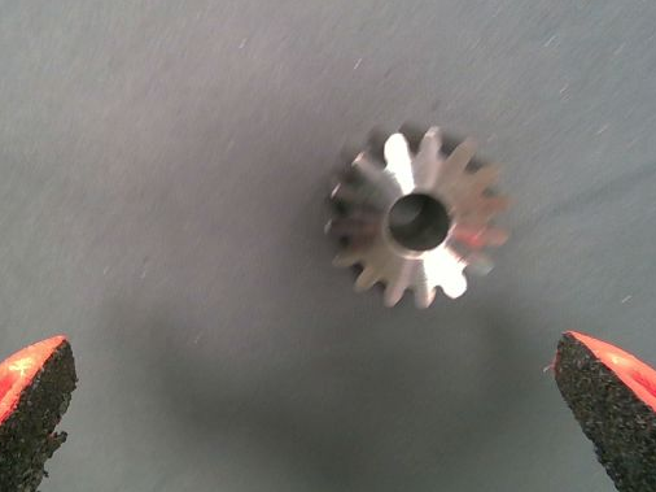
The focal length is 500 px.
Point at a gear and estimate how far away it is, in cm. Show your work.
Location: (415, 204)
Edges: (417, 140), (417, 305)
Apparent span = 305 - 140 = 165 px
Actual span: about 3.9 cm
Depth = focal length * actual span / apparent span = 500 * 3.9 / 165 = 11.8 cm
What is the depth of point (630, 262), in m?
0.139
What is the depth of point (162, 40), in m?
0.126
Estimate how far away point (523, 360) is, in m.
0.147
